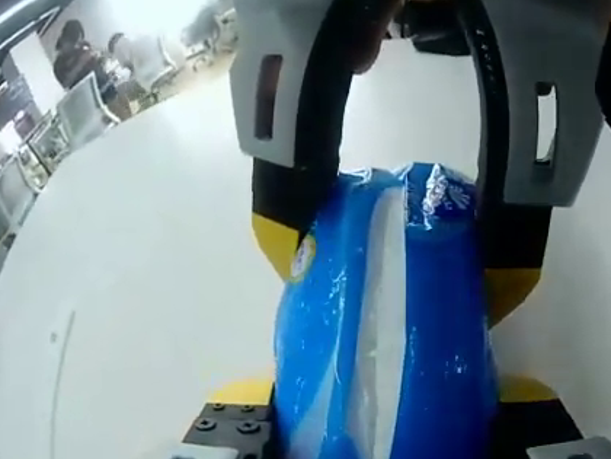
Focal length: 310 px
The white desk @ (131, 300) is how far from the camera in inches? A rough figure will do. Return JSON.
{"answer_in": 9}
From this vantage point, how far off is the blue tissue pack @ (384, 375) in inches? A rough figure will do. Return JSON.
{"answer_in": 3}
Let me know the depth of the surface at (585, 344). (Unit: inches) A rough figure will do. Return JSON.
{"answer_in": 4}
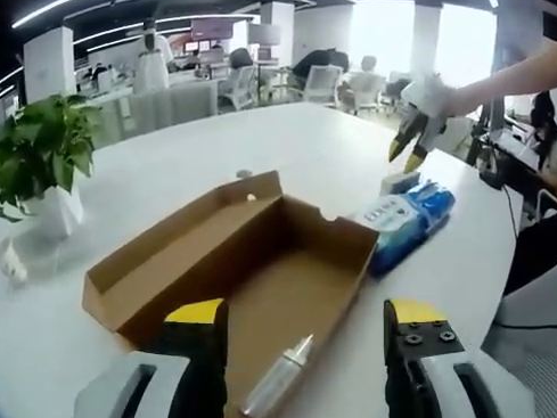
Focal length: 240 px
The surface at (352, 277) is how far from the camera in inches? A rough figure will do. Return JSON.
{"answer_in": 13}
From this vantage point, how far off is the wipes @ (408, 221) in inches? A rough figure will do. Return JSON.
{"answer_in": 13}
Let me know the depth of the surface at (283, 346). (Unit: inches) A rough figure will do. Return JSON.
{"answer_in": 10}
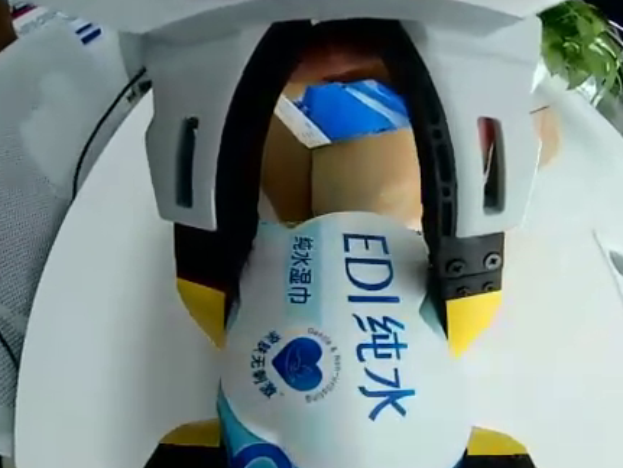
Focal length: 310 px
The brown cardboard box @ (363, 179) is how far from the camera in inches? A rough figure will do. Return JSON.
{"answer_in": 6}
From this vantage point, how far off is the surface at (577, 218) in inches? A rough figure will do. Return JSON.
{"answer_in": 10}
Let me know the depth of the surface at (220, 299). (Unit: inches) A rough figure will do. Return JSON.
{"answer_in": 4}
